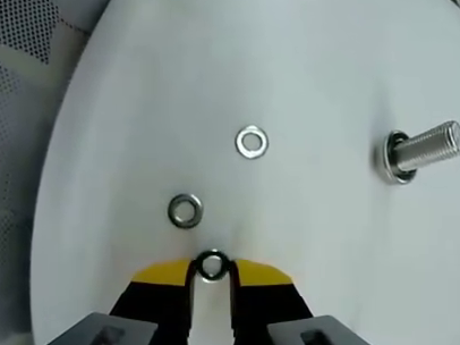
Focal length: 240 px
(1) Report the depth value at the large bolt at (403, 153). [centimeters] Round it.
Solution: 11
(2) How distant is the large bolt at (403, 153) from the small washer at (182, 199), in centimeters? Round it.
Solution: 14
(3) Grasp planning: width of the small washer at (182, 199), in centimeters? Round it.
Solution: 2
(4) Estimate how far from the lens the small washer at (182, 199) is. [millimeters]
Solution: 131
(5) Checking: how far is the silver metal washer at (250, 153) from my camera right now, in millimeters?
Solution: 137
